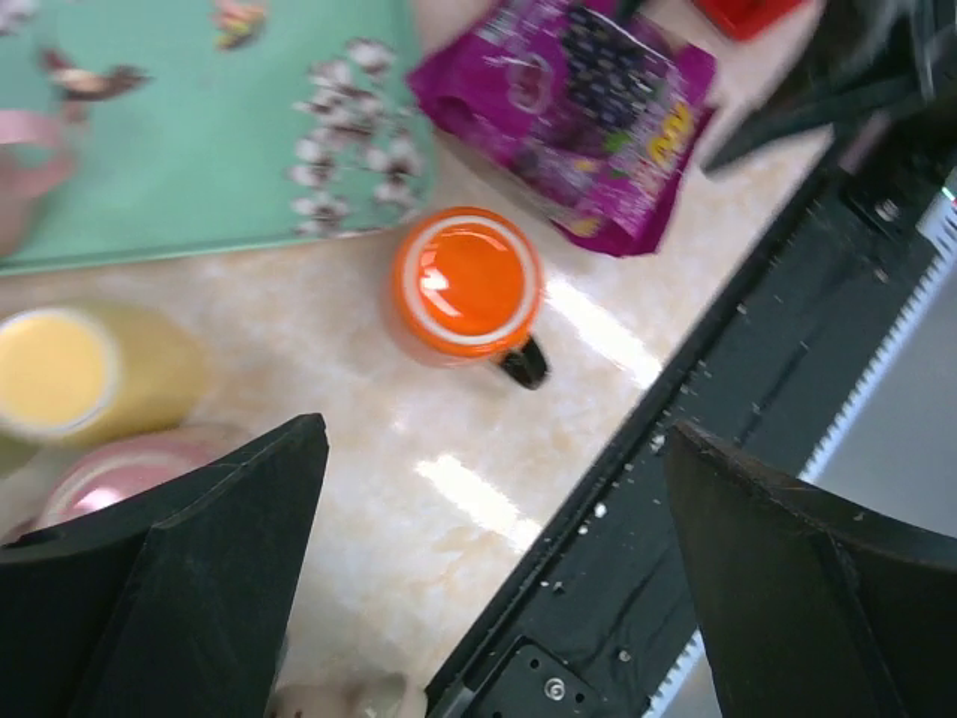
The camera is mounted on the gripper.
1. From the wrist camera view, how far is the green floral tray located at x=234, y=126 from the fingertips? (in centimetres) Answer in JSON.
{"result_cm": 31.8}
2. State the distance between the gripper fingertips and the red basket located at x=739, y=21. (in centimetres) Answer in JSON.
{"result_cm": 43.2}
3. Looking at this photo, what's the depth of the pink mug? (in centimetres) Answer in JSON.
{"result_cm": 29.9}
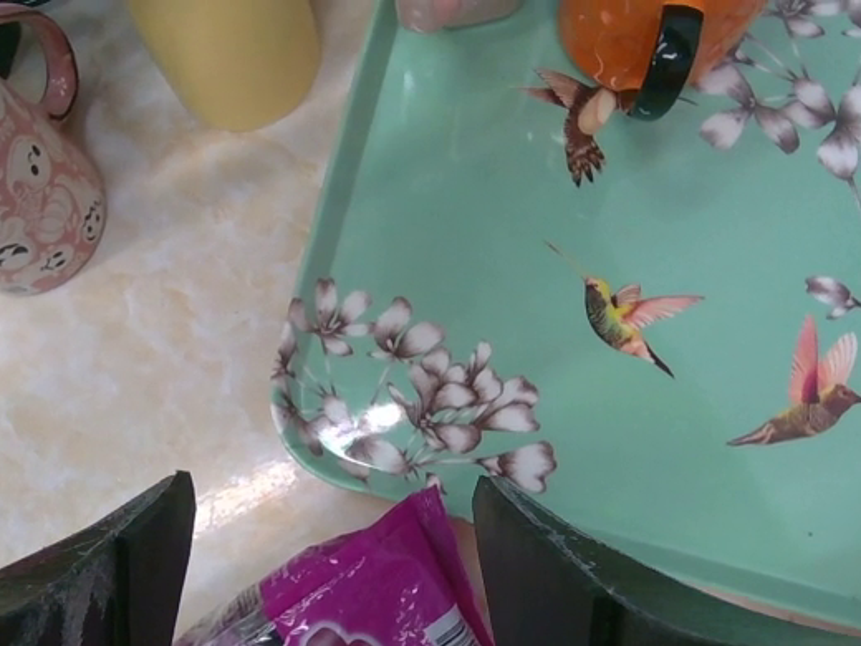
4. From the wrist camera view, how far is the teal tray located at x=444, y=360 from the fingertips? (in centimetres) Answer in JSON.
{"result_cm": 17.1}
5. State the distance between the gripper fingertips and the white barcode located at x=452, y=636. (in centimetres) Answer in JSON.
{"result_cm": 12.0}
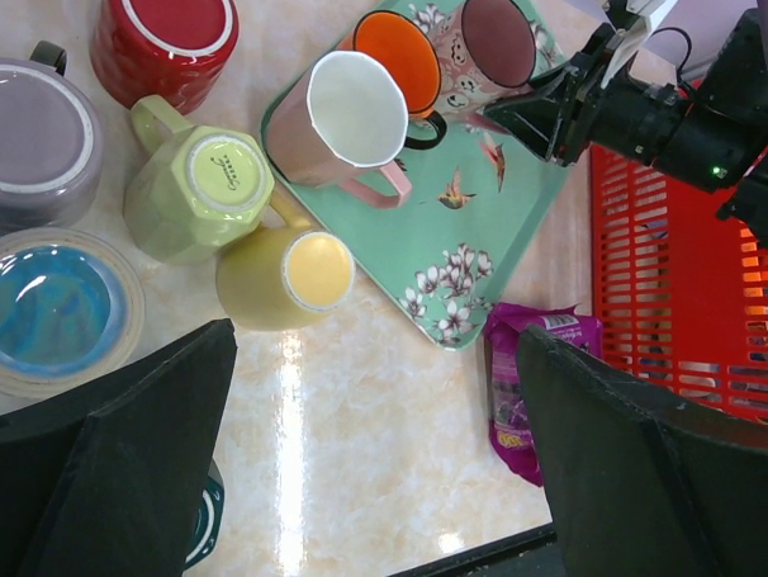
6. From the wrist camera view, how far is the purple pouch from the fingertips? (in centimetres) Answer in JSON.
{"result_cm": 41.2}
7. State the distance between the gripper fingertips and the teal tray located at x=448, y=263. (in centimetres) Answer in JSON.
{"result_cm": 38.9}
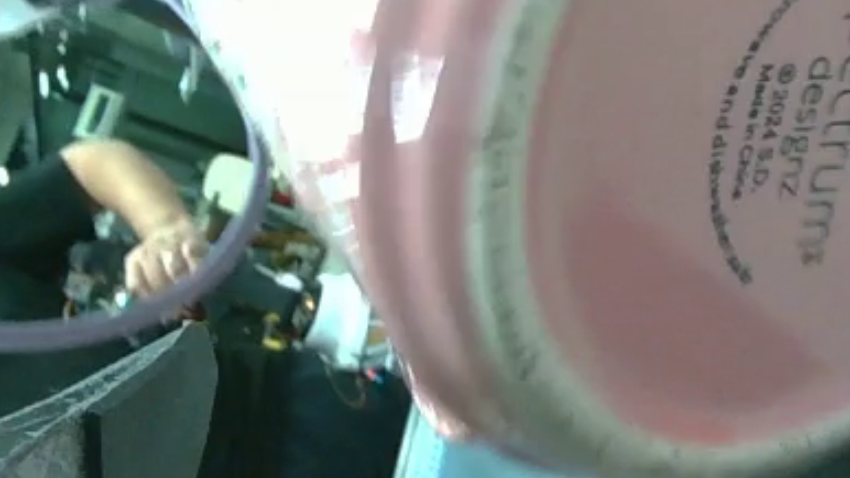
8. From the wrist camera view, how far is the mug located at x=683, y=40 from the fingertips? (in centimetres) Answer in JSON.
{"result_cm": 9.6}
